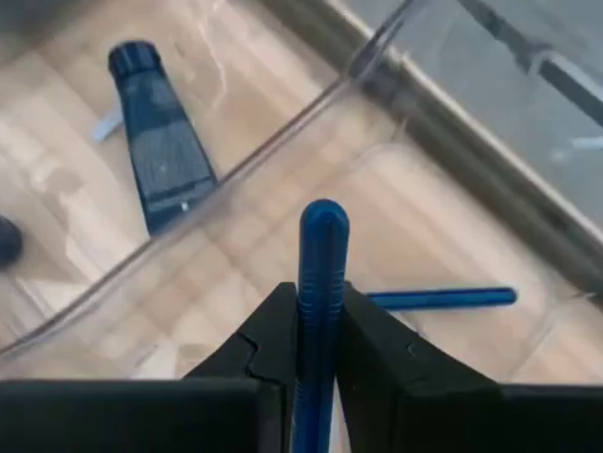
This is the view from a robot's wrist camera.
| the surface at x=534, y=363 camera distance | 9 in |
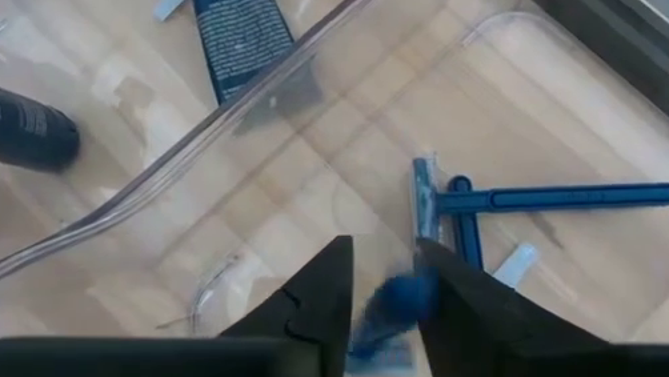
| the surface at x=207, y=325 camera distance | 8 in |
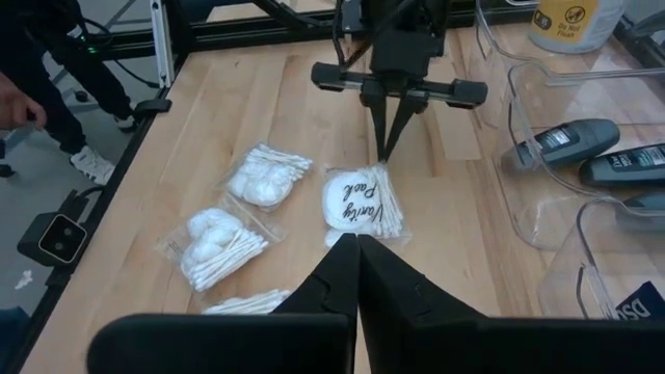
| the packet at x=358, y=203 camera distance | 14 in |
